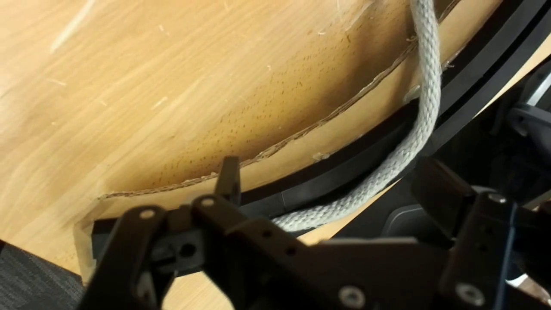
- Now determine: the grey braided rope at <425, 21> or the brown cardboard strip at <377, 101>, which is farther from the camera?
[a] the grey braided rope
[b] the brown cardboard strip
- [b]
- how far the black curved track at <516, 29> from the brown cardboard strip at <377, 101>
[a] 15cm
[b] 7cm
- [a]
